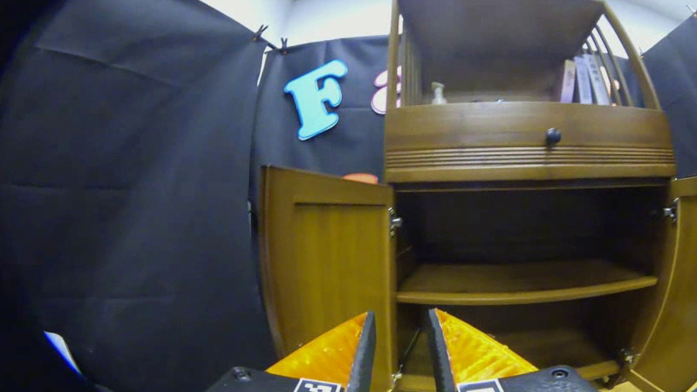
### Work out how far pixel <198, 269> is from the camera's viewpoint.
67.2 cm.

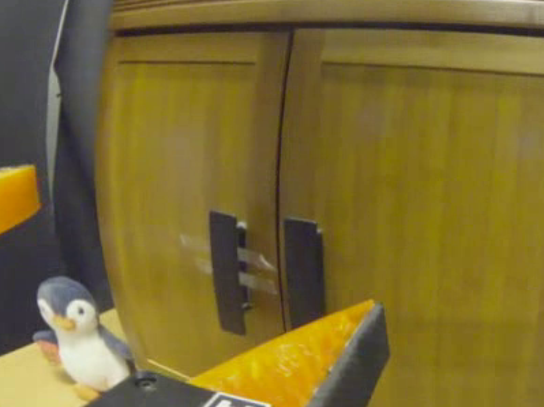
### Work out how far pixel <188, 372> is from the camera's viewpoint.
57.6 cm.

